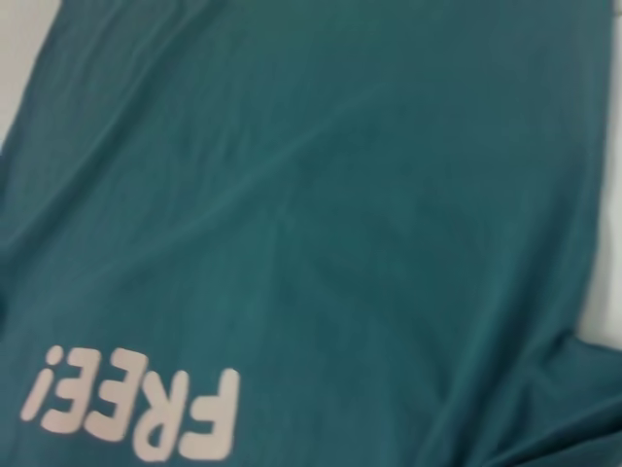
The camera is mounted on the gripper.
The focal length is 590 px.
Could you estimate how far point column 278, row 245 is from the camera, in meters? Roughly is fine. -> 0.35 meters or so.
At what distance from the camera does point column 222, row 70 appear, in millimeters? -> About 446 millimeters from the camera.
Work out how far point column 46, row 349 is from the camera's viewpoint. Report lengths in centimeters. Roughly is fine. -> 40 centimeters, roughly.
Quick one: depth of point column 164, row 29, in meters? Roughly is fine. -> The camera is 0.51 meters from point column 164, row 29.
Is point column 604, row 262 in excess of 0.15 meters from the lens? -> Yes
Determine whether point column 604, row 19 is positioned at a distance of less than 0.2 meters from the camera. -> No
